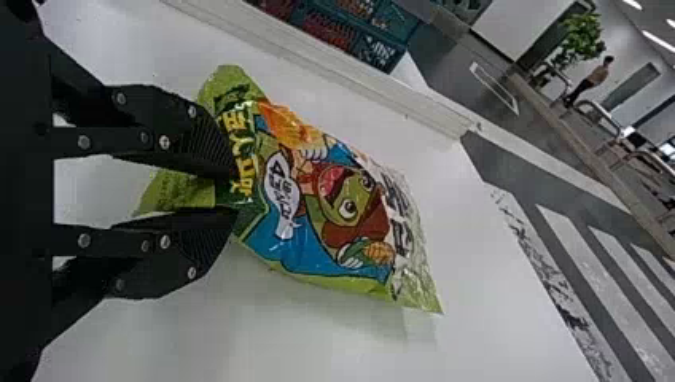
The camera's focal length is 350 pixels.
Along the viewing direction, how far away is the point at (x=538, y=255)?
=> 236.8 centimetres.
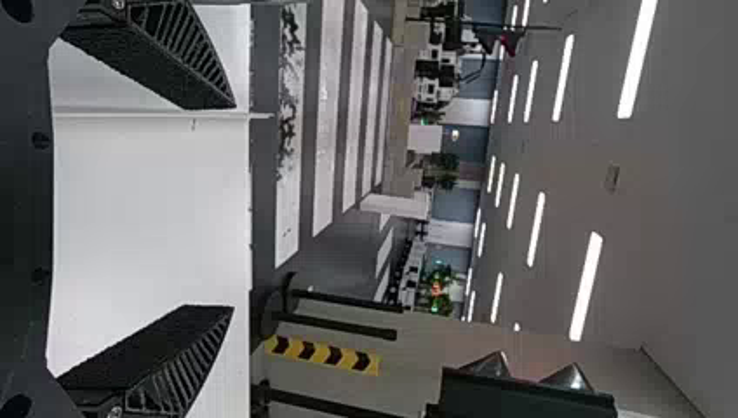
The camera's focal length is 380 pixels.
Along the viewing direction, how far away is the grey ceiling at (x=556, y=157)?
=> 565.1 centimetres.
